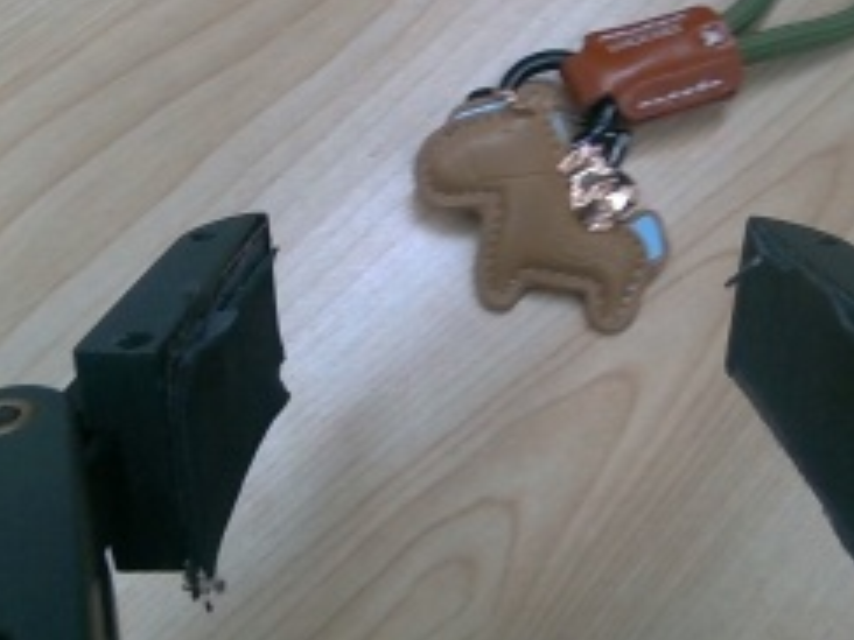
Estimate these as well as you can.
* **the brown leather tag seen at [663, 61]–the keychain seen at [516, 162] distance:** 43 millimetres.
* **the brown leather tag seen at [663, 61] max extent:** 39 millimetres.
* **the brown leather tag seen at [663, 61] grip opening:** 22 millimetres.
